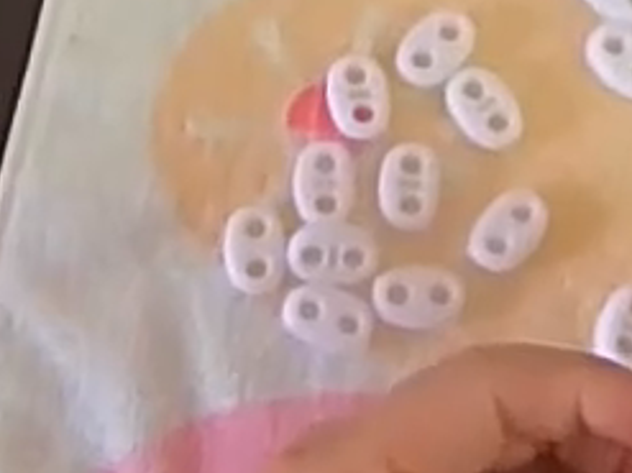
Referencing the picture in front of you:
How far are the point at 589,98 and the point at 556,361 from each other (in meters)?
0.12

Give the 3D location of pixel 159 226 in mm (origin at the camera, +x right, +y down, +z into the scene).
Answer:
(-39, -3, 393)

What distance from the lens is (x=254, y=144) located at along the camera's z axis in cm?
40.0

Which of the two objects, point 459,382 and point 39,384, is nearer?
point 459,382

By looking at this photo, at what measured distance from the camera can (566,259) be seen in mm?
392

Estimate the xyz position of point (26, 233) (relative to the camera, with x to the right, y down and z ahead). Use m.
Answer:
(-0.073, -0.001, 0.392)

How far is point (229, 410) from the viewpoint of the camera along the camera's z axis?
381 millimetres

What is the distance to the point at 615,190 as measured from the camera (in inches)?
15.59

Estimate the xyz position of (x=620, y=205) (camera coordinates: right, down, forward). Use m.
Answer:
(0.075, -0.008, 0.395)

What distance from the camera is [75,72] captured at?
0.40 metres

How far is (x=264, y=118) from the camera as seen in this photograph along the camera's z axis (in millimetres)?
401

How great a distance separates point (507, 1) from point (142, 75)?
9.6cm

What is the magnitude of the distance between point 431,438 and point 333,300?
0.322 ft

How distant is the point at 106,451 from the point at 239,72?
102 millimetres

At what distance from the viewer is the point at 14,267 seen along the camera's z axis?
1.278 feet

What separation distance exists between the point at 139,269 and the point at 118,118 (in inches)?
1.59

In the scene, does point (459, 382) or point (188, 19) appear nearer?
point (459, 382)

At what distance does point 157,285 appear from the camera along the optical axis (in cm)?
38.9

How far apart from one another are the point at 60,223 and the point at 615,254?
138 millimetres

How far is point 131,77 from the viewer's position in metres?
0.40

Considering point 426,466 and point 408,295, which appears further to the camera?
point 408,295
